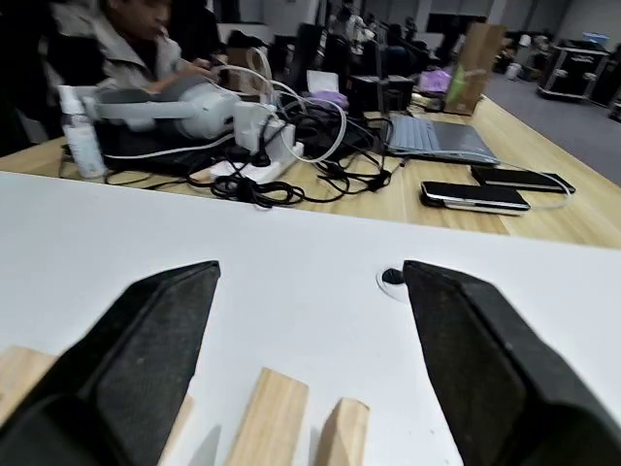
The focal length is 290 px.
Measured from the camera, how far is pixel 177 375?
0.072 metres

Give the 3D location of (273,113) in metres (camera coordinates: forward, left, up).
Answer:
(0.515, 0.064, 0.239)

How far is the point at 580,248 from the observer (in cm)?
38.4

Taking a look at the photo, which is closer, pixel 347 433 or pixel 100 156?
pixel 347 433

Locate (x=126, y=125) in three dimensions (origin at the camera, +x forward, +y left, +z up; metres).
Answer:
(0.622, 0.386, 0.262)

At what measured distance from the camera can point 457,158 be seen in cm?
65.1

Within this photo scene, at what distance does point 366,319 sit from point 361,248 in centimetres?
11.1

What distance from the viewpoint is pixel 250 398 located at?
213 millimetres

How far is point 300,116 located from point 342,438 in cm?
58.4

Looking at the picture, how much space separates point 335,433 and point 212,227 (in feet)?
0.949

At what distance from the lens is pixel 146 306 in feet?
0.209

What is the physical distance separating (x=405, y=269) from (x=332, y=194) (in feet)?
1.338

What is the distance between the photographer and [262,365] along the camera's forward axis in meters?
0.234

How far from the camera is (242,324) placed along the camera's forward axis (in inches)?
10.42

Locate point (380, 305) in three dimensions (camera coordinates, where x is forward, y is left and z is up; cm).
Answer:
(29.0, -7.0, -5.5)

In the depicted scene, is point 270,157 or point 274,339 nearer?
point 274,339

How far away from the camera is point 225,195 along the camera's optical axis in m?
0.451

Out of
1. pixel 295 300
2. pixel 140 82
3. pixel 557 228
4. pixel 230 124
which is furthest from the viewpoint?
pixel 140 82

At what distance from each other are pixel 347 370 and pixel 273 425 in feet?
0.250

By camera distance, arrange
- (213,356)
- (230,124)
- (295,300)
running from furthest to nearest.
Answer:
(230,124), (295,300), (213,356)

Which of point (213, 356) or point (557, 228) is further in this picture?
point (557, 228)

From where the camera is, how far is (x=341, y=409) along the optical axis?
183mm
